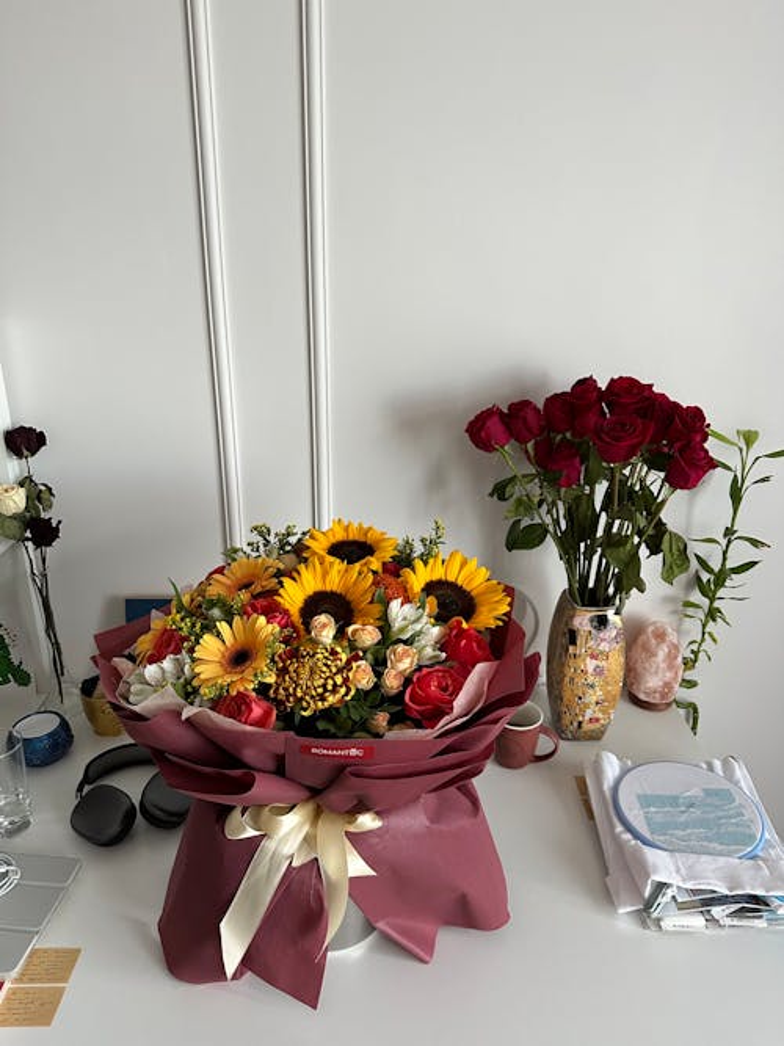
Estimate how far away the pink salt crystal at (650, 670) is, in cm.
114.9
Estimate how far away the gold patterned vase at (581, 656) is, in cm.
104.4
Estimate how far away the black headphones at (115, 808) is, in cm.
90.2
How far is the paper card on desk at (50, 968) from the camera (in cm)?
74.7
